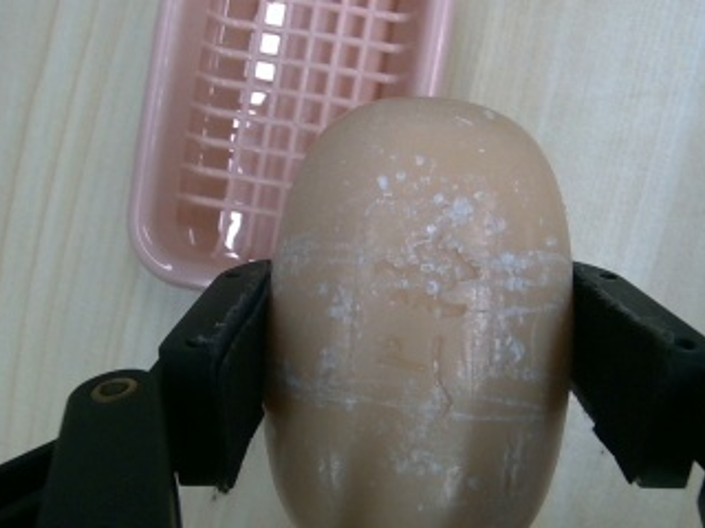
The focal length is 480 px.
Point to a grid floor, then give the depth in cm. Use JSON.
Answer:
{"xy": [236, 133], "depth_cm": 15.9}

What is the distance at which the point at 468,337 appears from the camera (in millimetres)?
72

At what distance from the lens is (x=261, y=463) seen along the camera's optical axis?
0.18m

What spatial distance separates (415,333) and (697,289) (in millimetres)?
141

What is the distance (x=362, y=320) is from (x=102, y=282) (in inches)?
5.66

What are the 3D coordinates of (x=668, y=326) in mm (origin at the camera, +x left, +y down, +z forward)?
(-47, 9, 69)

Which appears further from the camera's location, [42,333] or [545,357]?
[42,333]

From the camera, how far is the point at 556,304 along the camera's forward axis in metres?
0.08

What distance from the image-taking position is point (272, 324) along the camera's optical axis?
8.3 cm

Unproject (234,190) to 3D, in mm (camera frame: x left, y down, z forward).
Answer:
(39, -24, 160)

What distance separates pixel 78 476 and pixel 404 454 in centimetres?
4.2

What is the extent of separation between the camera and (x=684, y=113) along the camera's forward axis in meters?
0.16

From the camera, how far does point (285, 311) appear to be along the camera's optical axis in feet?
0.26

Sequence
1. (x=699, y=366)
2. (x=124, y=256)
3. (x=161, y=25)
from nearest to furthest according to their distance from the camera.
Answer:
1. (x=699, y=366)
2. (x=161, y=25)
3. (x=124, y=256)

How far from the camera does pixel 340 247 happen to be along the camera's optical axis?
0.07 meters

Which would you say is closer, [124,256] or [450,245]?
[450,245]

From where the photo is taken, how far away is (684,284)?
6.30 inches

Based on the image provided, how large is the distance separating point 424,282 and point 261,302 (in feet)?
0.10
